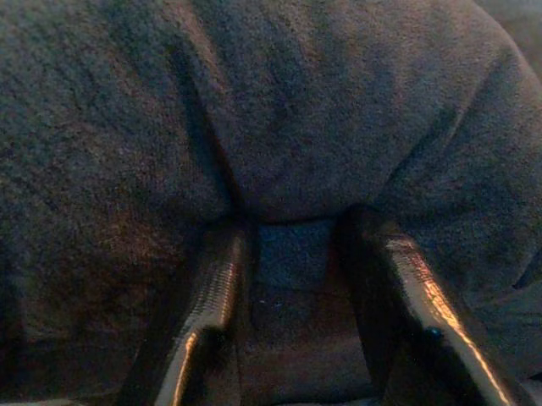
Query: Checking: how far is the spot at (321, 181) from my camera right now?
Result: I'd estimate 9.3 cm.
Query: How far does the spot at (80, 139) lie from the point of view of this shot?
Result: Around 7.0 cm.
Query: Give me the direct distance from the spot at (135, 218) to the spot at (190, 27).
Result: 4.4 cm or so.
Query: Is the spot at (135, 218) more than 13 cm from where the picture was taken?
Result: No.
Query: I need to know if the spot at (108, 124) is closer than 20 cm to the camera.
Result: Yes.
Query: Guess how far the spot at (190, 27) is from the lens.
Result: Looks like 6.9 cm.
